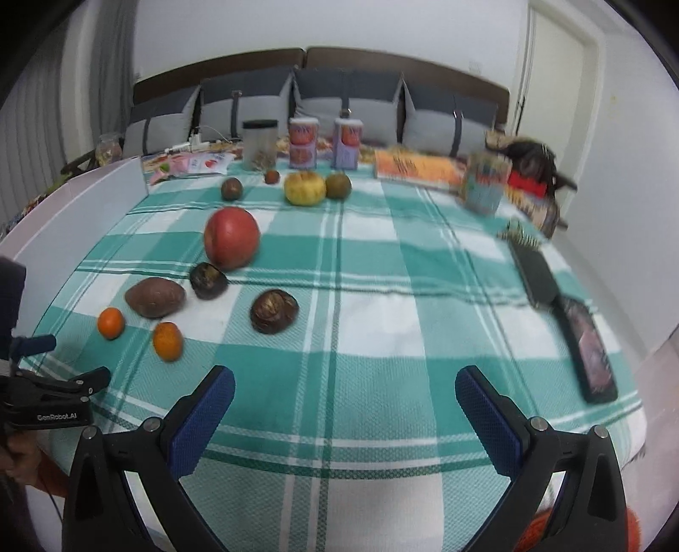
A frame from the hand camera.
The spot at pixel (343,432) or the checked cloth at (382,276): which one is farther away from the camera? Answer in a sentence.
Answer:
Of the two, the spot at pixel (343,432) and the checked cloth at (382,276), the farther is the checked cloth at (382,276).
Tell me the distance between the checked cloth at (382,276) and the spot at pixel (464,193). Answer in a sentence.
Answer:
Measured point to point, the checked cloth at (382,276) and the spot at pixel (464,193) are 12.5 inches apart.
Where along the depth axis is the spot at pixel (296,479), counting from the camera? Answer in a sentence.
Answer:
The distance between the camera and the spot at pixel (296,479) comes out to 5.3 inches.
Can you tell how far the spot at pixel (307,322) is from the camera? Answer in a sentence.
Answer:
The z-distance from the camera to the spot at pixel (307,322) is 9.1 inches.
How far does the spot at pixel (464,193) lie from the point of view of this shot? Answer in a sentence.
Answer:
The distance between the lens and the spot at pixel (464,193) is 18.0 inches.
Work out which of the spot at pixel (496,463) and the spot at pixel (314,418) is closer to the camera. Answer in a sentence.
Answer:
Between the spot at pixel (314,418) and the spot at pixel (496,463), the nearer to the camera turns out to be the spot at pixel (496,463).
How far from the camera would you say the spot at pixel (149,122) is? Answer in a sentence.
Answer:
The camera is separated from the spot at pixel (149,122) by 39.0 inches.
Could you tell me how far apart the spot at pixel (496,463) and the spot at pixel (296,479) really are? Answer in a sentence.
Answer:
The estimated distance from the spot at pixel (296,479) to the spot at pixel (496,463) is 5.0 inches.
